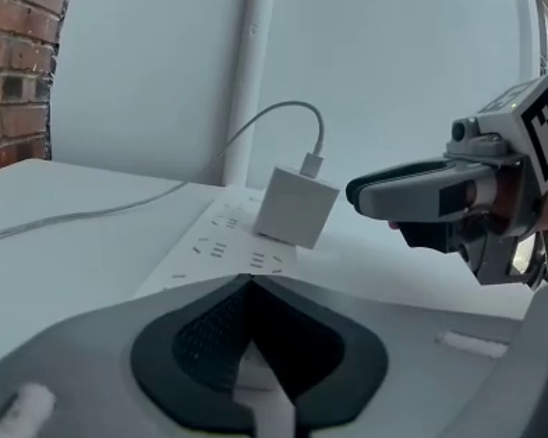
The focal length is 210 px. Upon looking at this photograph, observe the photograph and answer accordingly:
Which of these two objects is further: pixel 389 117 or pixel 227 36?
pixel 389 117

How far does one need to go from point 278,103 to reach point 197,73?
0.151 m

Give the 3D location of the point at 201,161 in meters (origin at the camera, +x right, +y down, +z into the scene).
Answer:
(-0.130, -0.102, 0.353)

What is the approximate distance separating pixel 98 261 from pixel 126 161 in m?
0.268

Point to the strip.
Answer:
[216, 240]

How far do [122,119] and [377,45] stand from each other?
1.677ft

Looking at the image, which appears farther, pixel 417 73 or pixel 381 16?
pixel 417 73

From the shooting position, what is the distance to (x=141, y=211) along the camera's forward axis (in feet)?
0.754

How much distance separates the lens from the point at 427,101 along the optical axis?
376 millimetres

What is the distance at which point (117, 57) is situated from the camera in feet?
0.780

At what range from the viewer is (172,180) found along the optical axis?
0.334 m

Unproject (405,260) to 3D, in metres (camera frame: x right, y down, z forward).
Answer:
(0.174, 0.060, 0.270)

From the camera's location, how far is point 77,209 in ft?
0.613

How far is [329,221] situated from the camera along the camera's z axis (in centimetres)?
33.2

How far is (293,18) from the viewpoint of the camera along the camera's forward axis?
26.4 cm

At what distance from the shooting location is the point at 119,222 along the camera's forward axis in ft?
0.649

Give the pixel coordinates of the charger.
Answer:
(299, 207)

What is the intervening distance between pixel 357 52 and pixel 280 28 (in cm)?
15.3
